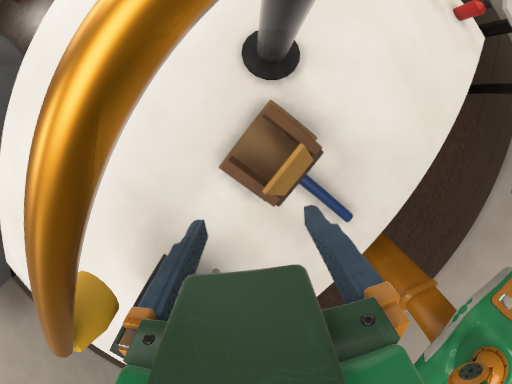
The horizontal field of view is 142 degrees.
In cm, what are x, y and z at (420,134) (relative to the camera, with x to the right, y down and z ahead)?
(36.2, -12.6, 34.3)

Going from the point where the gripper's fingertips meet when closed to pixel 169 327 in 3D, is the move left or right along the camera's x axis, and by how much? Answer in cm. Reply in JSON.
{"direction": "left", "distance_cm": 1.6}

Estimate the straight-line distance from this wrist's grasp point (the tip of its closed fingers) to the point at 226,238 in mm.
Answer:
248

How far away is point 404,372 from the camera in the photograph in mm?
26

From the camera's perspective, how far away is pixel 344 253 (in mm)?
95

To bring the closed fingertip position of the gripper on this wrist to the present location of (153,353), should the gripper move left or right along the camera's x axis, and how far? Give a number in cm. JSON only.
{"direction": "left", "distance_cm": 2.9}

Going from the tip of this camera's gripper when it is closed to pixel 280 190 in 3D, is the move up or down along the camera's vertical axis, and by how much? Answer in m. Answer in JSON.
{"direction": "up", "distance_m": 0.027}

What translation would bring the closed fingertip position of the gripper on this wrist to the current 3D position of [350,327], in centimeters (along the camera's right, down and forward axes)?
(2.8, 1.4, -12.1)

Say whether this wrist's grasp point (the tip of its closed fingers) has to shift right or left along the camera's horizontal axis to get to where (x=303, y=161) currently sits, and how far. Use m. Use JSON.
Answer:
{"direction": "right", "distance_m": 0.056}

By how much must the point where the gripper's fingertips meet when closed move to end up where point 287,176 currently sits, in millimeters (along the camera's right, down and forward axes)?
(36, -42, 61)

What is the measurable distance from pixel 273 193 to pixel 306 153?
0.191ft

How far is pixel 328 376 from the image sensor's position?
2.0cm

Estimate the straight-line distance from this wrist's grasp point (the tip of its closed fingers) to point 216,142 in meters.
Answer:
0.218

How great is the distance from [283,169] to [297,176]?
2.50 inches

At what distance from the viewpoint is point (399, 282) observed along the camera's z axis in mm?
493

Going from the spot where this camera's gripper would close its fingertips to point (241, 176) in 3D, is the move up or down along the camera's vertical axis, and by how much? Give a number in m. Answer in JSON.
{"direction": "up", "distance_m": 0.045}

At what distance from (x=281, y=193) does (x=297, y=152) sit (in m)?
0.074

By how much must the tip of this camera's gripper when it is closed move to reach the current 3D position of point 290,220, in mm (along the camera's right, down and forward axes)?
(67, 30, 224)

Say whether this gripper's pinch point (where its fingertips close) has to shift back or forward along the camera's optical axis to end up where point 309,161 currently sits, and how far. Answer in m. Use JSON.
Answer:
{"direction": "forward", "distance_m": 0.091}

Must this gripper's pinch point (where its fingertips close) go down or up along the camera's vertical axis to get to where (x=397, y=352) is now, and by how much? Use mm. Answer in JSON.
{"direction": "down", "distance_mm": 16}
